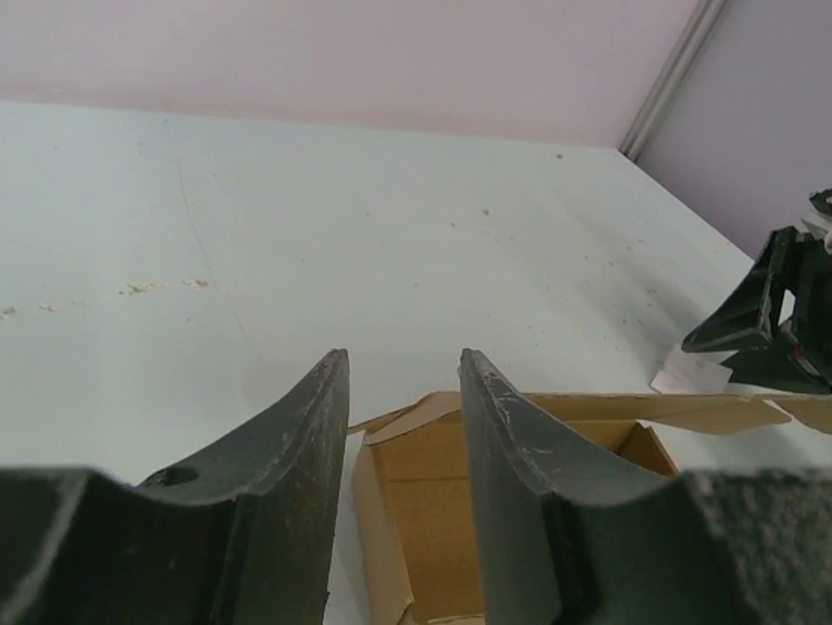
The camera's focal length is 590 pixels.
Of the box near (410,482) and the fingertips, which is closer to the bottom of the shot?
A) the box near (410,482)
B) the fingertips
A)
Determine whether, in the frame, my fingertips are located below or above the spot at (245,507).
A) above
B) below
A)
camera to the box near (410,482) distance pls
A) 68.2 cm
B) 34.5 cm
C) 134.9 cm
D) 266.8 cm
B)
